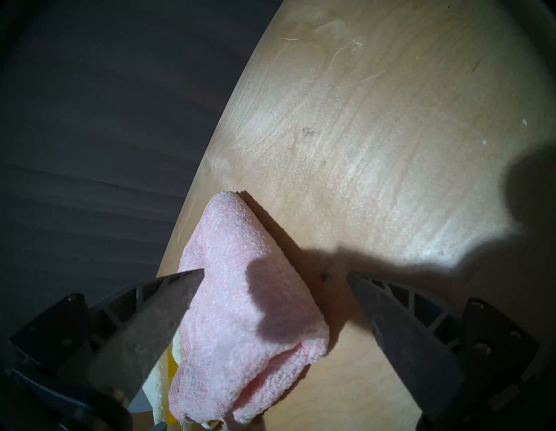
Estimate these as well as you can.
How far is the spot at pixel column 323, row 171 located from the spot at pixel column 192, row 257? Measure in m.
About 0.164 m.
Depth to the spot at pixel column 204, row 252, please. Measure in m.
That's 0.203 m.
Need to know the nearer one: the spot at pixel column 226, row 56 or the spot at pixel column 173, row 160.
The spot at pixel column 226, row 56, I think.
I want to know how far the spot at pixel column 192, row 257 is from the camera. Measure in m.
The depth is 0.222 m.
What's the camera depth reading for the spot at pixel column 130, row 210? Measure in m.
About 0.959 m.
